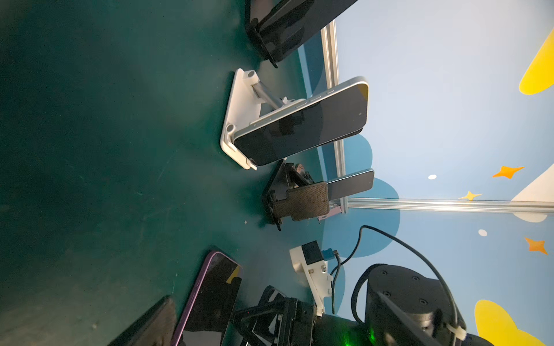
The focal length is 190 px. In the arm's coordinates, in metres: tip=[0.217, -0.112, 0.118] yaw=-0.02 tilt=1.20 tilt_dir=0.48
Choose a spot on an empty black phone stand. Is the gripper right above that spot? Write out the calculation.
Empty black phone stand: at (299, 199)
Where the gripper would land: (130, 268)
Gap right in the picture ~ 0.215 m
Gap up in the picture ~ 0.038 m
Picture right, in the arm's axes = (cos(yaw), sin(yaw)) = (cos(-0.02), sin(-0.02)) = (1.000, -0.020)
Picture up, in the arm's axes = (-sin(yaw), cos(yaw)) = (0.020, 1.000)
Move = gap right * picture right + gap up * picture up = 0.215 * (1.000, -0.020) + 0.038 * (0.020, 1.000) = (0.216, 0.034) m
New position = tip + move = (0.217, -0.112) + (0.216, 0.034) = (0.433, -0.078) m
Length of the move = sqrt(0.216**2 + 0.034**2) = 0.219 m
Lined up (within 0.02 m)? 0.219 >= 0.02, so no
